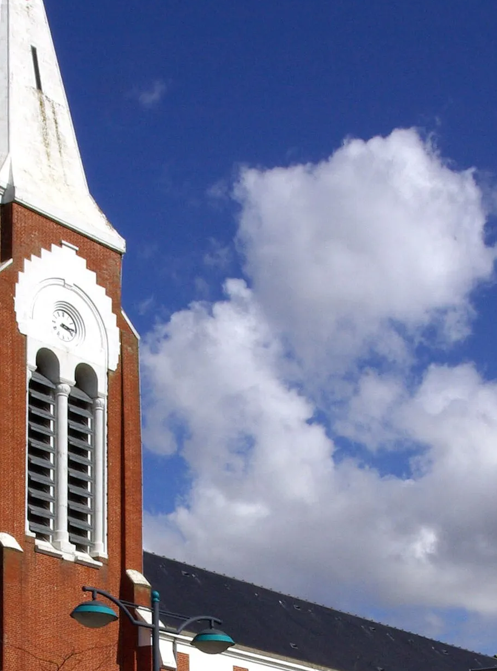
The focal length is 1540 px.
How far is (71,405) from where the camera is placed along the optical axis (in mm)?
44265

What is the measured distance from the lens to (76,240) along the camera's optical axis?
45.6m

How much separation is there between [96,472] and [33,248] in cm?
660

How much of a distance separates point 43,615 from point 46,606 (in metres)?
0.33

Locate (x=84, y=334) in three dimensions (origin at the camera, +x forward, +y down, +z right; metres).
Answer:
(44.87, -0.02, -4.75)

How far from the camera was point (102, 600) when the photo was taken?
41.4 meters

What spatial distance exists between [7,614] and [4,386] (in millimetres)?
6343

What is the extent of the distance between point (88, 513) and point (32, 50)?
14.9 m

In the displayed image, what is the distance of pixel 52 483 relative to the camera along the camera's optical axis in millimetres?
42269

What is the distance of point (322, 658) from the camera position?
5395cm

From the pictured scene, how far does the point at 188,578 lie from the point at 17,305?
13.0 meters

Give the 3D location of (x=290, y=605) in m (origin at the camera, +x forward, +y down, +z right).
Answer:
(57.33, 10.13, 1.59)

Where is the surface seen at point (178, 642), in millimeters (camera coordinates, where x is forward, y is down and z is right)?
(45113, 9091, -2072)

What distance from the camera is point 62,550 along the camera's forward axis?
4133 cm

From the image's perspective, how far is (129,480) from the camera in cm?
4457

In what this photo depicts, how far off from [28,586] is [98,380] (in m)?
7.44

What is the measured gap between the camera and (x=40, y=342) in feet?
142

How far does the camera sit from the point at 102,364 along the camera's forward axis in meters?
45.0
